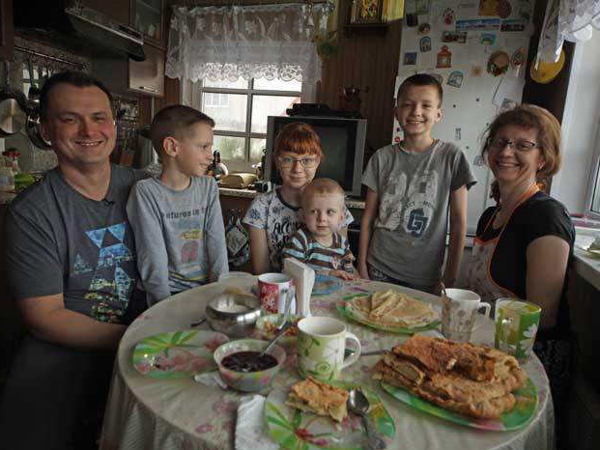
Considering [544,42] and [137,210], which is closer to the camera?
[137,210]

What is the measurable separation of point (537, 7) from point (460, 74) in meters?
0.78

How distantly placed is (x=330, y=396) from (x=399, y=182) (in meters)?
1.21

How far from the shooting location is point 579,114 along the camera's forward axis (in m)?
2.27

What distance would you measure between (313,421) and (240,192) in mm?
2645

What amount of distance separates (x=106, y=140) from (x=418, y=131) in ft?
3.75

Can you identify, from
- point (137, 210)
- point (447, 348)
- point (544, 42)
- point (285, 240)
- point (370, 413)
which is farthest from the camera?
point (544, 42)

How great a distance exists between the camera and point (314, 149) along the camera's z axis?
157 centimetres

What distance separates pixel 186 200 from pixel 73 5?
5.72 ft

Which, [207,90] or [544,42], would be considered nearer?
[544,42]

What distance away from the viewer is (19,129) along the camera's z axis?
109 inches

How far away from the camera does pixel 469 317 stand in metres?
0.89

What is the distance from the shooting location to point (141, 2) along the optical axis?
3.31 m

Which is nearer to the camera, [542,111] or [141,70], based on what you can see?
[542,111]

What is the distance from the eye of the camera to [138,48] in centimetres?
310

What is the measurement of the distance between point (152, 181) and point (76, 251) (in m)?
0.33

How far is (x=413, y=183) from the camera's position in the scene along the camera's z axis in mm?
1687

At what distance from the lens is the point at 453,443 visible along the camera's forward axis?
0.60 m

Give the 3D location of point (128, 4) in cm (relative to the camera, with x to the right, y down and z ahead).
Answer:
(-132, -169, 312)

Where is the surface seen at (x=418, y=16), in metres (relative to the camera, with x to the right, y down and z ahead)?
(0.78, -1.37, 2.70)

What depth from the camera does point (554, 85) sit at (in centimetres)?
253

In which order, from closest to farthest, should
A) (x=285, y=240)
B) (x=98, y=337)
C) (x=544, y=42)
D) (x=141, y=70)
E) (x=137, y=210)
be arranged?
(x=98, y=337)
(x=137, y=210)
(x=285, y=240)
(x=544, y=42)
(x=141, y=70)

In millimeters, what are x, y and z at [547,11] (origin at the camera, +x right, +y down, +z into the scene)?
(1313, -1136, 2176)
